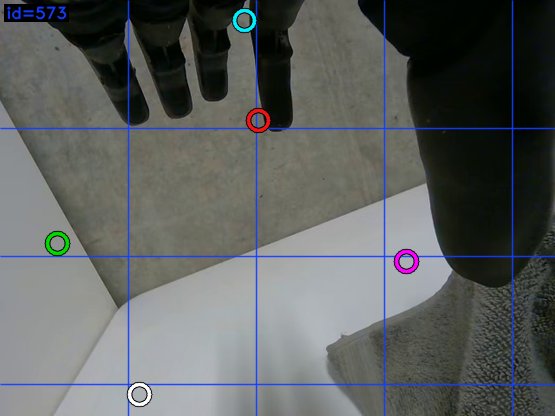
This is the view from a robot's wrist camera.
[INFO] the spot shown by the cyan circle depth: 59.8 cm.
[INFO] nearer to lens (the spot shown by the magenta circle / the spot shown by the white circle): The spot shown by the white circle.
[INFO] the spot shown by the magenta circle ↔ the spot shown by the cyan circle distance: 48.8 cm.
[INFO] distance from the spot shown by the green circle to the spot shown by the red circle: 41.7 cm.
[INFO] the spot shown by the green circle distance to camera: 58.1 cm.
